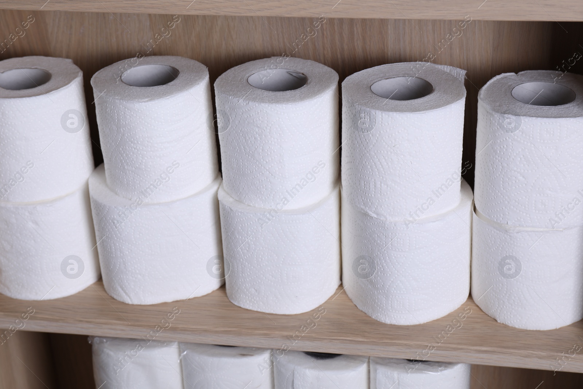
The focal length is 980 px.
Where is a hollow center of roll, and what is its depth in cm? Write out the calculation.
Position in the image: (543, 94)
Endpoints: (511, 92), (575, 95)
Size in pixels = sqrt((575 - 511)^2 + (95 - 92)^2) = 64 px
Physical size: about 5.2 cm
Distance from the camera = focal length * physical size / size in pixels = 980 * 5.2 / 64 = 79.6 cm
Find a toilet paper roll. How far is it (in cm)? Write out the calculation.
Position in the image: (402, 138)
Endpoints: (393, 220), (411, 62)
Size in pixels = sqrt((411 - 393)^2 + (220 - 62)^2) = 159 px
Physical size: about 12.5 cm
Distance from the camera = focal length * physical size / size in pixels = 980 * 12.5 / 159 = 77.0 cm
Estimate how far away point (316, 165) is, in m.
0.796
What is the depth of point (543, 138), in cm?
73.7
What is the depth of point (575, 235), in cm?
77.7
